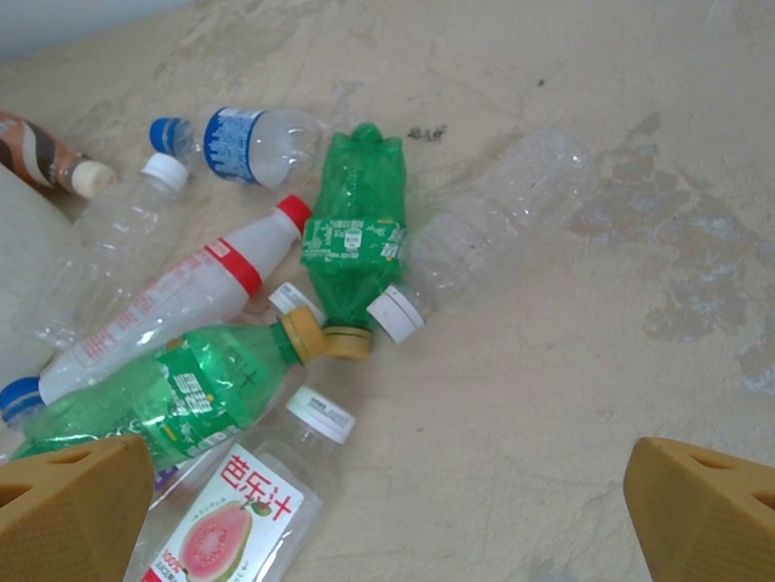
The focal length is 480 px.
The photo shows the green bottle near (189,394), relative to the yellow cap near (348,342), on the left.
The sideways direction that takes the gripper away from the guava-labelled bottle near (244,530) is right.
Vertical direction in the photo, the green bottle near (189,394) to the guava-labelled bottle near (244,530): down.
The yellow cap near (348,342) is the target; the vertical direction the guava-labelled bottle near (244,530) needs to travel in the image is up.
